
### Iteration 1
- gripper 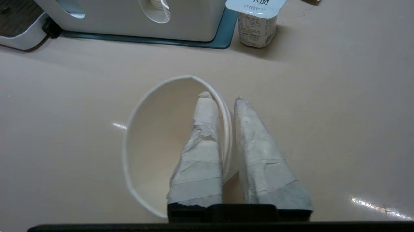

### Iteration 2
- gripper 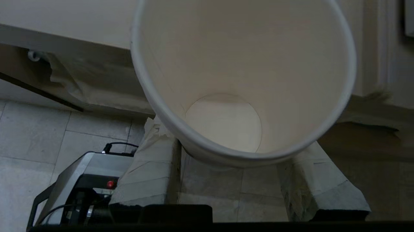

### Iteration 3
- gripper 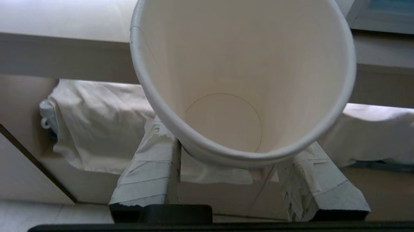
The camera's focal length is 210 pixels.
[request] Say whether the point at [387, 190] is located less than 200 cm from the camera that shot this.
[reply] yes
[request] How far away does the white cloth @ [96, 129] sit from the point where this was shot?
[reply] approximately 74.1 cm
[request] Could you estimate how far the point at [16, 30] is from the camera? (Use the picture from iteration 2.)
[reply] approximately 29.3 cm
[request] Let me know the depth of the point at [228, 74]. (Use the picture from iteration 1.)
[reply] approximately 27.0 cm
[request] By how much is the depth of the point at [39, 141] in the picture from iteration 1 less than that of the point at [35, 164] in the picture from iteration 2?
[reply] 80.6 cm
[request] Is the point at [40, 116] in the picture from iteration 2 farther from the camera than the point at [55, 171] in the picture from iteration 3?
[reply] yes
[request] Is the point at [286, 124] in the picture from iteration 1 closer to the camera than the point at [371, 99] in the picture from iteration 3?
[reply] yes
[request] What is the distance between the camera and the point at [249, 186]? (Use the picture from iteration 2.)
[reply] approximately 118.1 cm
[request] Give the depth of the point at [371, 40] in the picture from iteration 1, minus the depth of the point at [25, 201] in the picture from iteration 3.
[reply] -77.8 cm
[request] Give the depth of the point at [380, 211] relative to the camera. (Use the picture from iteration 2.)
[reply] approximately 123.6 cm
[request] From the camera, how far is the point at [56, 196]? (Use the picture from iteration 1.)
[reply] approximately 23.1 cm
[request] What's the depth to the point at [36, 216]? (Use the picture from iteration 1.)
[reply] approximately 22.5 cm
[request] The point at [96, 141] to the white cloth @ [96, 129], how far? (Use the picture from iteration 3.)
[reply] approximately 5.2 cm
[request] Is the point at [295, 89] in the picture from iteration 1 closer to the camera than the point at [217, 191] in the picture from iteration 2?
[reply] yes
